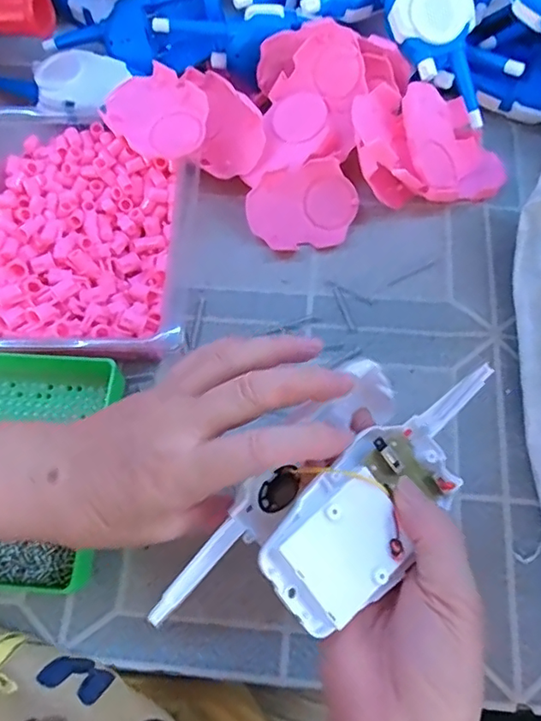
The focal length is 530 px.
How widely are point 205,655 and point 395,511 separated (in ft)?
0.55

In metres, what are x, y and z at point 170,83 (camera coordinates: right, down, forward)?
(-0.078, -0.217, 0.417)

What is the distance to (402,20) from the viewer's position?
16.34 inches

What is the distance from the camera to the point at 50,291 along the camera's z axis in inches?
15.09

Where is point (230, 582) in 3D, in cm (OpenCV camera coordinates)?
(-2.6, 14.3, 34.1)

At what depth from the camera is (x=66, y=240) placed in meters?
0.40

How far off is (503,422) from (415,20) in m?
0.31

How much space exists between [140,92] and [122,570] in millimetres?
353

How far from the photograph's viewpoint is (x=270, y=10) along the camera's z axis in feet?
1.43

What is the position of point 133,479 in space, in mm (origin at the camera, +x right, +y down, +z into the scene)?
(-63, 54, 244)

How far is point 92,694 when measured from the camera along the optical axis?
0.918ft

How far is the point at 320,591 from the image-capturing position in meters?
0.24

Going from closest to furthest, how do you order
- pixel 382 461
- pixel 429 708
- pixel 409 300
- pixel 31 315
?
1. pixel 429 708
2. pixel 382 461
3. pixel 31 315
4. pixel 409 300

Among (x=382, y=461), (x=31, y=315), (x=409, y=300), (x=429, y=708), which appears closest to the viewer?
(x=429, y=708)

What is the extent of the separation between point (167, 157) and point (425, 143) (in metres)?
0.20

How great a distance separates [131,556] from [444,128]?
0.41 metres

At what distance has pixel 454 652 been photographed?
0.740 ft

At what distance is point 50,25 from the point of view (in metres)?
0.45

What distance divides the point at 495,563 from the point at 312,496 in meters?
0.17

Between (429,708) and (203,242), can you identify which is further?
(203,242)

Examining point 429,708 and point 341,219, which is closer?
point 429,708

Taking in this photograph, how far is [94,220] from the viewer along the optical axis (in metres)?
0.41

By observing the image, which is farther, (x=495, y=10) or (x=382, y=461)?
(x=495, y=10)
